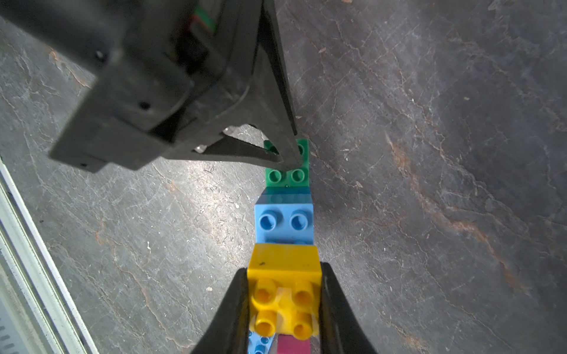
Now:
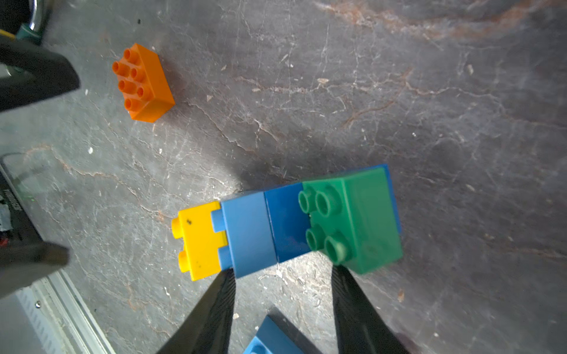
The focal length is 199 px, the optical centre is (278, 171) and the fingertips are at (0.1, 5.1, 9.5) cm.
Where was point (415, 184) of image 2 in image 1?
[369, 273]
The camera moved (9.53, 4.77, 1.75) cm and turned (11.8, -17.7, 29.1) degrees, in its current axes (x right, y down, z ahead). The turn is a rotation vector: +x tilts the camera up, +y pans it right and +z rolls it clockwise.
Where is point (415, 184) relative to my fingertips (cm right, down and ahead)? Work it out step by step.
Same point in image 1: (369, 273)
Lens distortion: small
Corrected for the turn = (369, 273) rotated by (-11.8, 17.7, -29.1) degrees = (552, 265)
Shift in x = 552 - 415 = 137 px
Pixels from centre = 552 - 278 = 274 px
Depth = (focal length * move right - pixels from centre * move ahead) / shift = (199 * 9.53 - 274 * 1.75) / 137 = (1896.47 - 479.5) / 137 = 1416.97 / 137 = 10.3 cm
Right of the camera = (x - centre x) * depth / focal length = (415 - 278) * 10.3 / 199 = 7.1 cm
Down from the camera = (y - centre y) * depth / focal length = (184 - 171) * 10.3 / 199 = 0.7 cm
From the fingertips = (right, down, depth) - fingertips = (7.1, 0.7, 10.3) - (0.1, 5.1, 9.5) = (7.0, -4.4, 0.8) cm
If I closed now, would that point be between the fingertips? no
